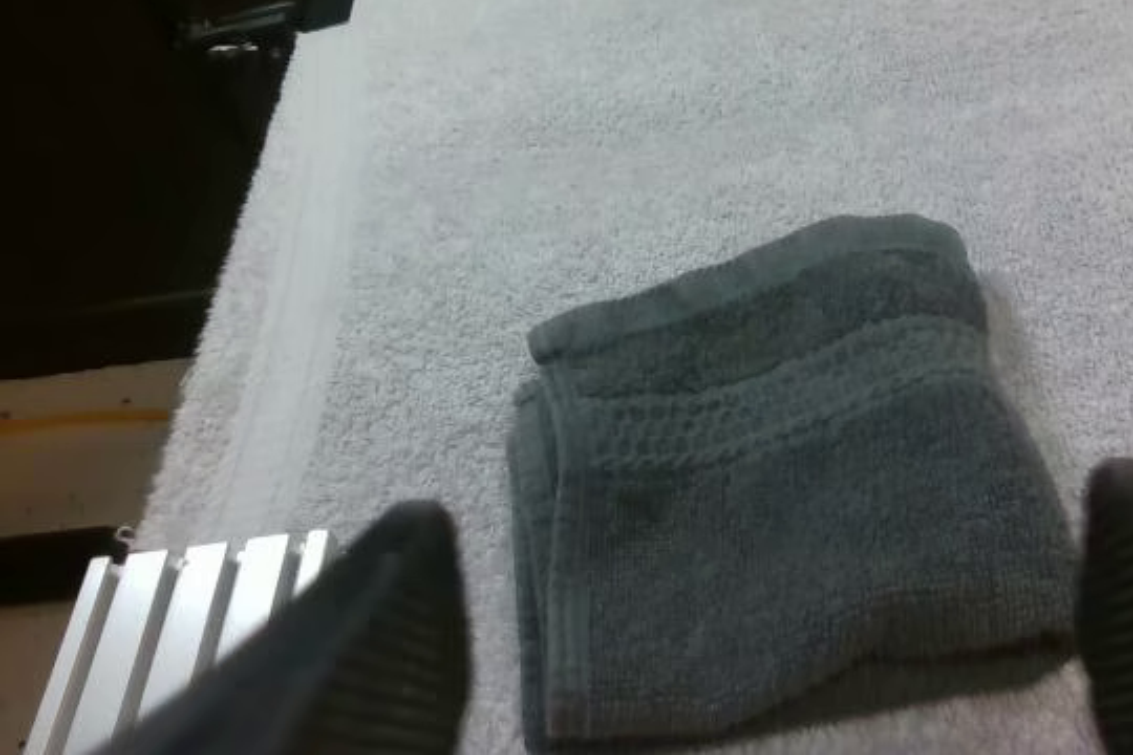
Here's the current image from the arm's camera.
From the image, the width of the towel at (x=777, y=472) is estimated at 0.138 m.
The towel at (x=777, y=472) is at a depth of 0.340 m.
